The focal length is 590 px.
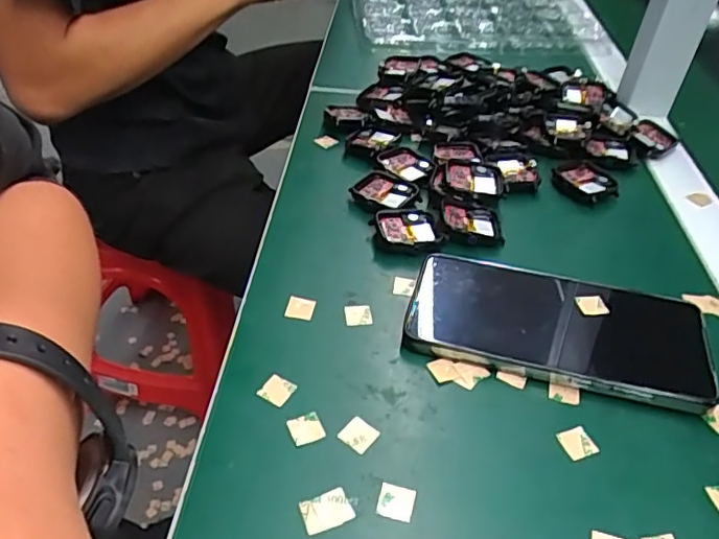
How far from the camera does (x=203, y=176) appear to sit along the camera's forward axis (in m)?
0.741

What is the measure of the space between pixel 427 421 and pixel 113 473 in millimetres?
158

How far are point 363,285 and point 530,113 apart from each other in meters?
0.260

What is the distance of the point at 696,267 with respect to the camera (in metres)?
0.436

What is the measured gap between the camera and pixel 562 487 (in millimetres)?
273

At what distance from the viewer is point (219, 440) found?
0.284 metres

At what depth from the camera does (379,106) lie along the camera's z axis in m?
0.536

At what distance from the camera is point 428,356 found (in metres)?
0.329

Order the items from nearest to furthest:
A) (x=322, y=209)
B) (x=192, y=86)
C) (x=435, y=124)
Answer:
(x=322, y=209)
(x=435, y=124)
(x=192, y=86)

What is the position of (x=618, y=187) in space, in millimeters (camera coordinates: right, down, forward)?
(193, -61, 444)

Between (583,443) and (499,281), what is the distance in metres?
0.109

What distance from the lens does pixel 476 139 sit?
1.626ft

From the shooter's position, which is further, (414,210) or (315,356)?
(414,210)

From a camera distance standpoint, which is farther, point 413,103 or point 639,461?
point 413,103

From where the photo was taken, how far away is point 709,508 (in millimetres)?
270

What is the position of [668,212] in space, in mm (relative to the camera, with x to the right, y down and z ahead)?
(241, -44, 464)

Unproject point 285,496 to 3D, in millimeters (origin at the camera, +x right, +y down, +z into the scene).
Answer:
(-33, 101, 264)

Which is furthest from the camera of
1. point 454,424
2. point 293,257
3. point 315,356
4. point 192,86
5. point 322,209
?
point 192,86

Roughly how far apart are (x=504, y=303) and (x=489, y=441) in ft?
0.283

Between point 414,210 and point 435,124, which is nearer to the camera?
point 414,210

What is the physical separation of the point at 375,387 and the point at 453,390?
41 mm

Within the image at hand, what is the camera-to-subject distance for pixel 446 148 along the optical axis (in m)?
0.483

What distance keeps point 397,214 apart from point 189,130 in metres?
0.421
